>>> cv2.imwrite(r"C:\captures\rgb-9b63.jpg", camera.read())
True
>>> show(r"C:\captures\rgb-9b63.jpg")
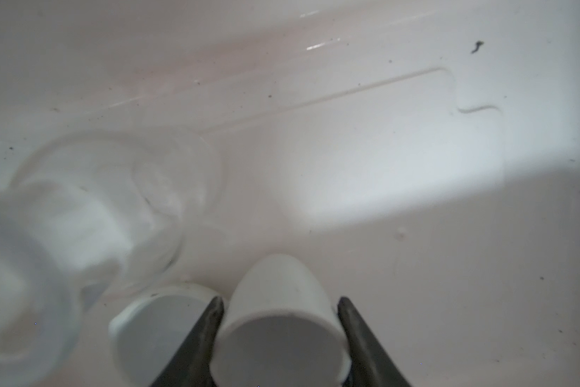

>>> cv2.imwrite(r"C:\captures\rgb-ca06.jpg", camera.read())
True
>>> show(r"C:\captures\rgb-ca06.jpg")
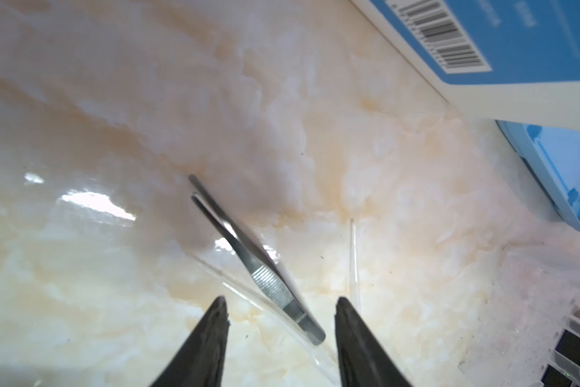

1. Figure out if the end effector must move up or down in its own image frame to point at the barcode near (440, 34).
up
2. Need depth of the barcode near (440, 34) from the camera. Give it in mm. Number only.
92
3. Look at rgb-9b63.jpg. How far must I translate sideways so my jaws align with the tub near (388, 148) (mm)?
right 51
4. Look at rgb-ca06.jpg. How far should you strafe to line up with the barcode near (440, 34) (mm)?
right 64
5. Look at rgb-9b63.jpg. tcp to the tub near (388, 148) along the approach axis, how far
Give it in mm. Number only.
40
